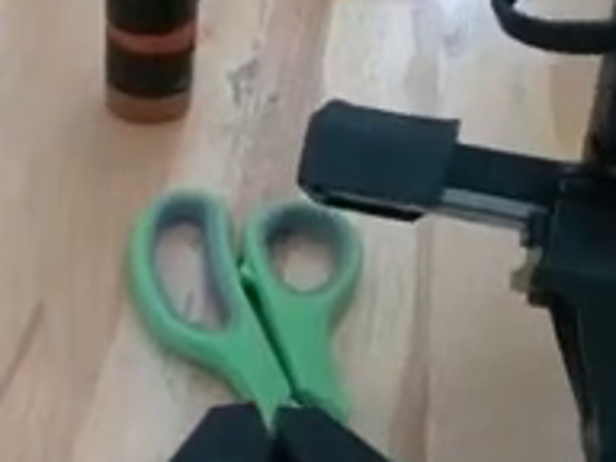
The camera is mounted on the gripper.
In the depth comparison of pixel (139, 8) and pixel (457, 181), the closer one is pixel (457, 181).
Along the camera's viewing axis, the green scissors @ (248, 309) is 31.0 cm out.
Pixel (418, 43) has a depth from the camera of 45.3 cm.
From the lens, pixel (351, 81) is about 42.2 cm away.
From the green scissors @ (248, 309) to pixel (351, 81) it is 14.4 cm.
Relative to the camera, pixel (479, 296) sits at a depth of 34.0 cm.
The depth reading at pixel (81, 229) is 33.5 cm.
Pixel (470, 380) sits 31.2 cm from the camera.
